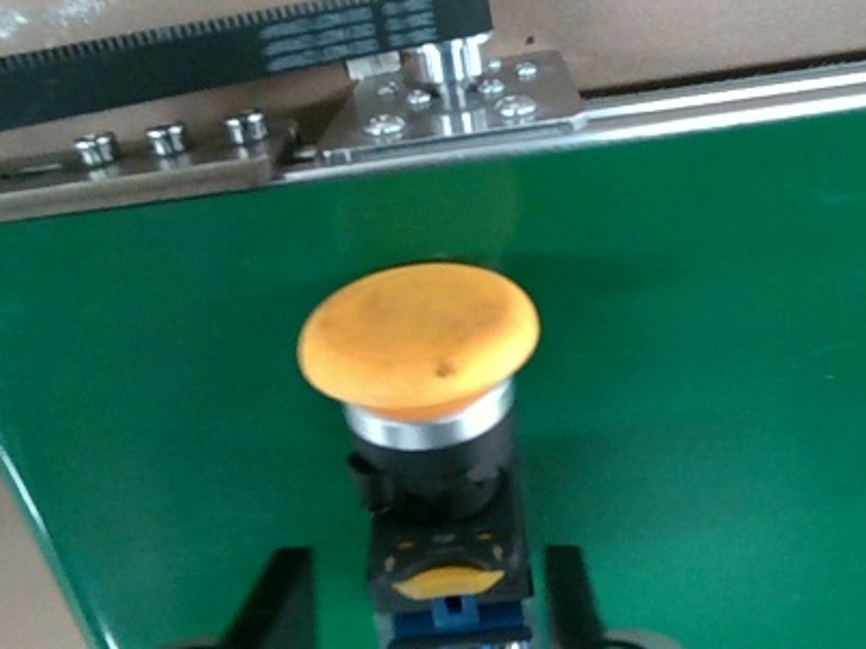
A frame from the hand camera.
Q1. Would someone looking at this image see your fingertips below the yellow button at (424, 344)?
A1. yes

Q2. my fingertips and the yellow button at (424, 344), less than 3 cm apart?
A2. no

